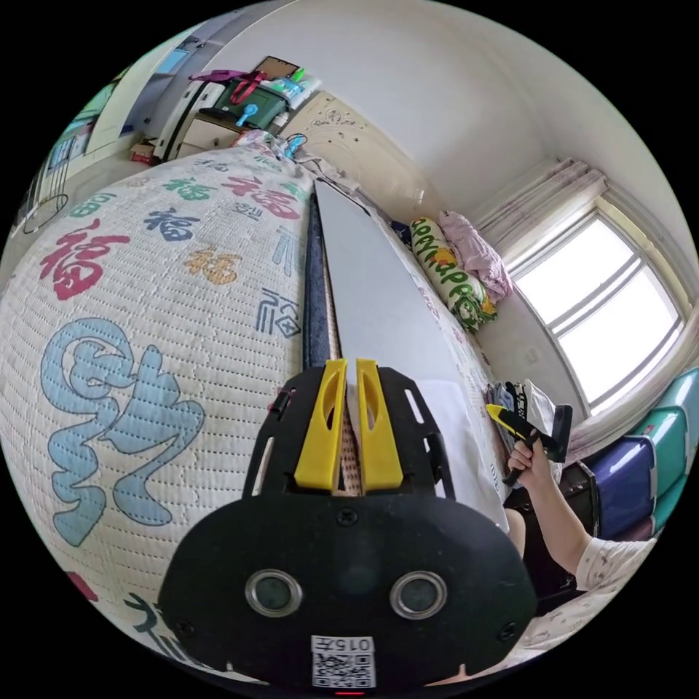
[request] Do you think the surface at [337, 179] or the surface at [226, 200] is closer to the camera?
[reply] the surface at [226, 200]
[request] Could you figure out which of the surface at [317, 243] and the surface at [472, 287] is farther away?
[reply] the surface at [472, 287]
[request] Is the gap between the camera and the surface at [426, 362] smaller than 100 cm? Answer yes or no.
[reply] yes
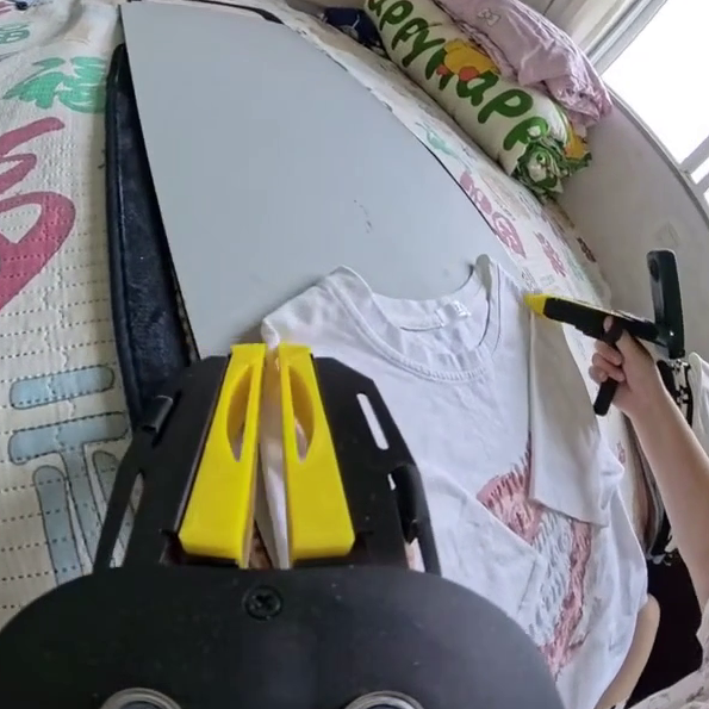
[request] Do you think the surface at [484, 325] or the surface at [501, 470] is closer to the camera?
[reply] the surface at [501, 470]
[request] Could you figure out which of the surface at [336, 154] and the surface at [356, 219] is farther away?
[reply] the surface at [336, 154]
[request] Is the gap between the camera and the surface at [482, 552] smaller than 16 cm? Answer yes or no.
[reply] no
